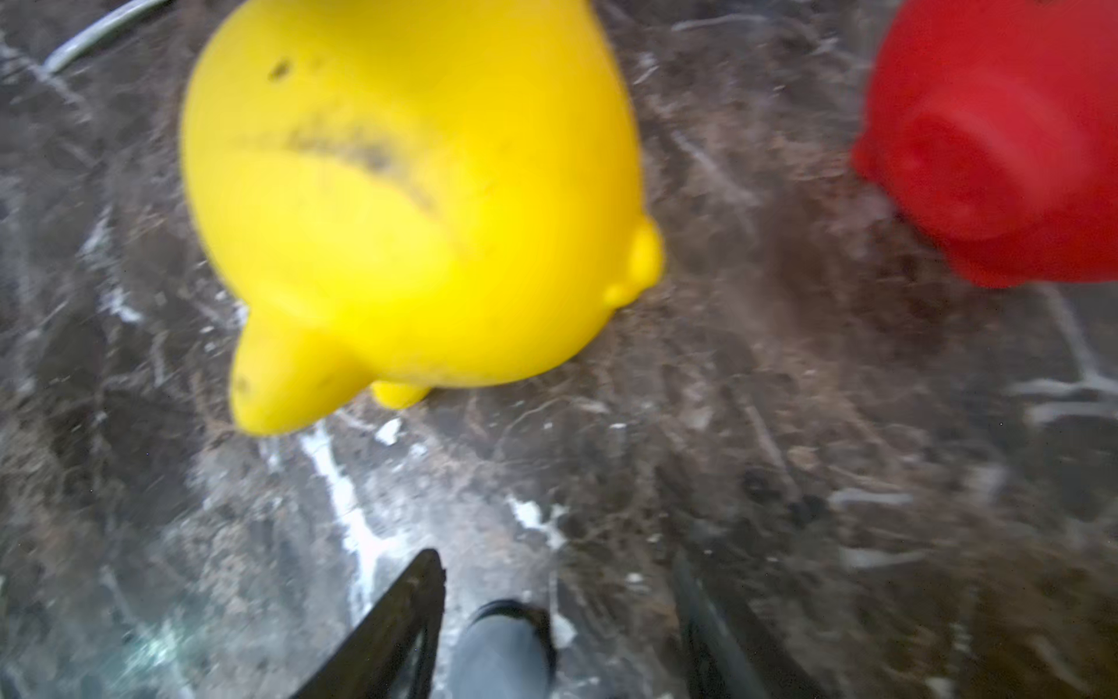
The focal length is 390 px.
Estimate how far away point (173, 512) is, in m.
0.161
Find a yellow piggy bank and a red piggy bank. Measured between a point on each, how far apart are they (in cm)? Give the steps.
Yellow piggy bank: at (425, 224), depth: about 7.1 cm
Red piggy bank: at (987, 144), depth: about 8.8 cm
Gap in the image plane: about 12.3 cm
Depth gap = 8.8 - 7.1 = 1.7 cm
Distance = sqrt(gap in the image plane^2 + depth gap^2) = sqrt(12.3^2 + 1.7^2) = 12.4 cm
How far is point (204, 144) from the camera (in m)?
0.078
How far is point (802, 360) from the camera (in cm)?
14.1
